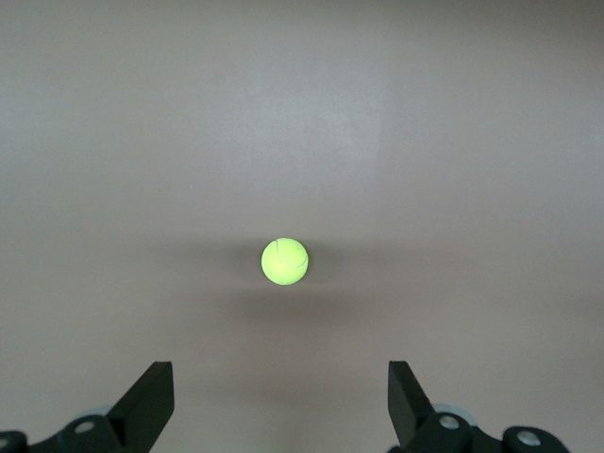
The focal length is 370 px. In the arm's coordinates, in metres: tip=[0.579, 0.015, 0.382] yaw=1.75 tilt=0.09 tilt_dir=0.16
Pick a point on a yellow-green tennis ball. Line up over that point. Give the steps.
Yellow-green tennis ball: pixel (284, 257)
Where the gripper would land: (298, 227)
Gap right in the picture ≈ -0.016 m
Gap up in the picture ≈ -0.023 m
Picture right, in the arm's axes = (cos(yaw), sin(yaw)) = (cos(1.75), sin(1.75)) = (-0.178, 0.984)
Picture up, in the arm's axes = (-sin(yaw), cos(yaw)) = (-0.984, -0.178)
Move = gap right × picture right + gap up × picture up = -0.016 × (-0.178, 0.984) + (-0.023) × (-0.984, -0.178) = (0.025, -0.012) m
New position = tip + move = (0.579, 0.015) + (0.025, -0.012) = (0.604, 0.003) m
Distance to move = √(0.025² + (-0.012)²) = 0.028 m
Lined up to begin with (within 0.02 m)? 0.028 ≥ 0.02, so no
